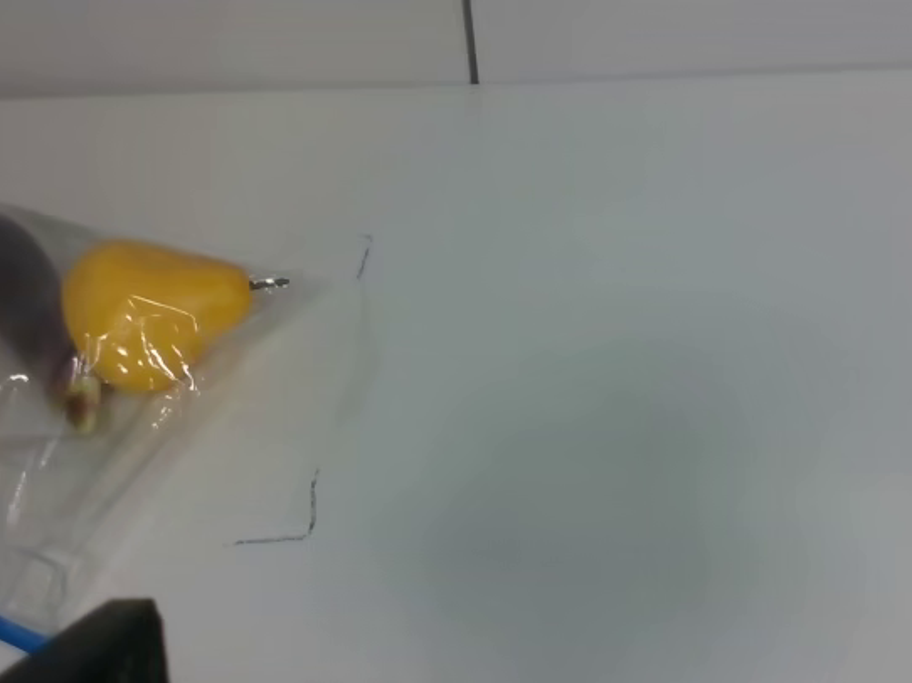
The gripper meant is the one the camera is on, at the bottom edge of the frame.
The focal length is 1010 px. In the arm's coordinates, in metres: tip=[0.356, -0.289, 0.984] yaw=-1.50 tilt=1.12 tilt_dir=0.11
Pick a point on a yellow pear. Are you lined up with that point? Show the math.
Yellow pear: pixel (150, 312)
Where the gripper would land if it went straight down: below the picture
Gap right in the picture ≈ -0.199 m
Gap up in the picture ≈ 0.311 m
Picture right, in the arm's axes = (cos(yaw), sin(yaw)) = (cos(-1.50), sin(-1.50)) = (0.071, -0.997)
Picture up, in the arm's axes = (-sin(yaw), cos(yaw)) = (0.997, 0.071)
Move = gap right × picture right + gap up × picture up = -0.199 × (0.071, -0.997) + 0.311 × (0.997, 0.071) = (0.296, 0.220) m
Goal = tip + move = (0.356, -0.289) + (0.296, 0.220) = (0.652, -0.069) m
Length of the move = √(0.296² + 0.220²) = 0.369 m
Lined up (within 0.02 m)? 0.369 ≥ 0.02, so no
